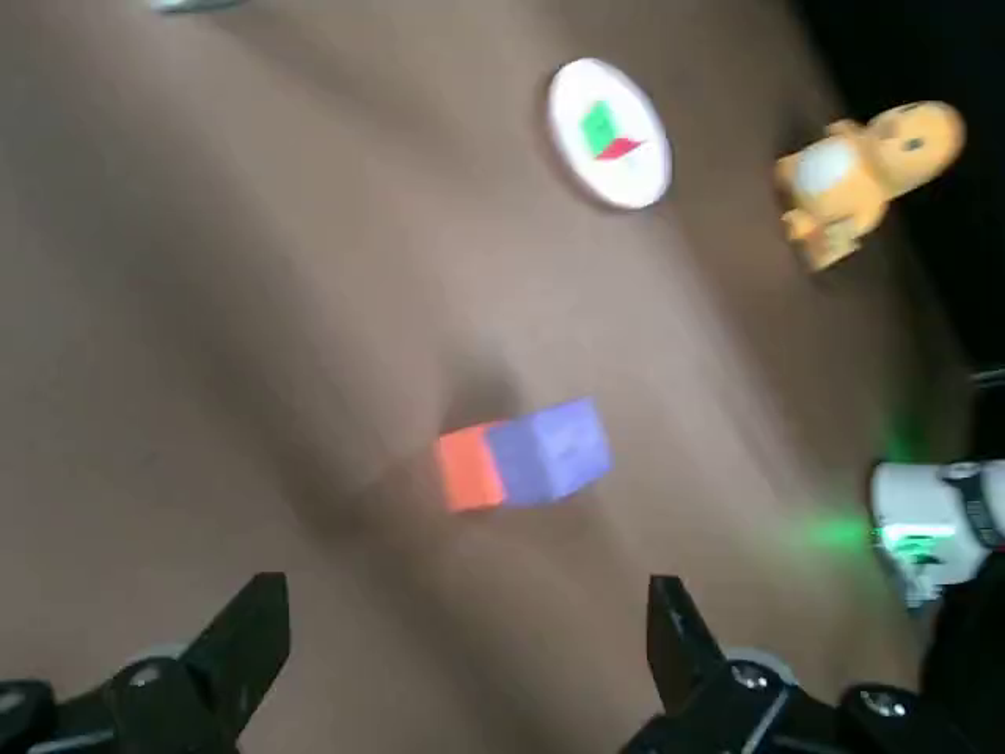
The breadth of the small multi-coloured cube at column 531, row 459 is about 61 mm.
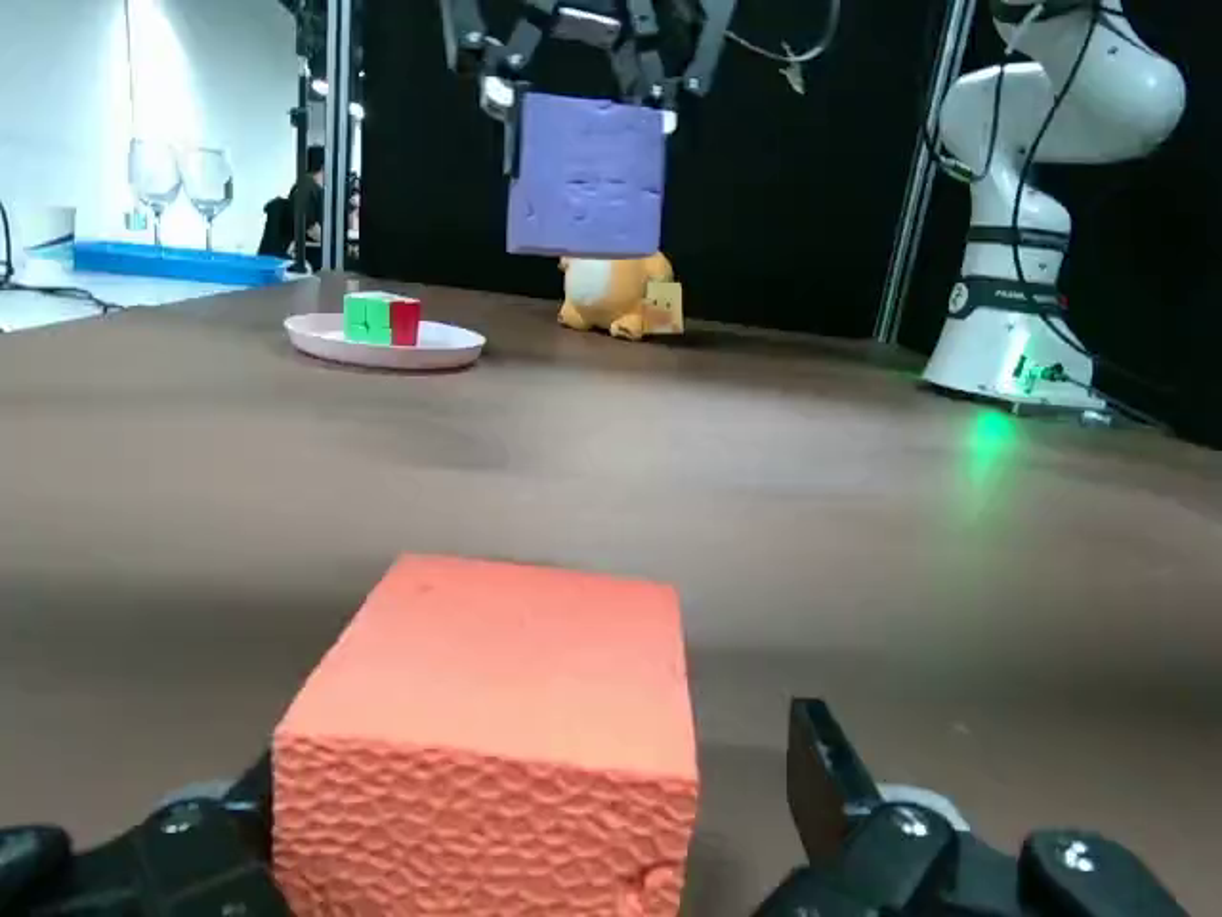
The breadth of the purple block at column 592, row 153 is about 67 mm.
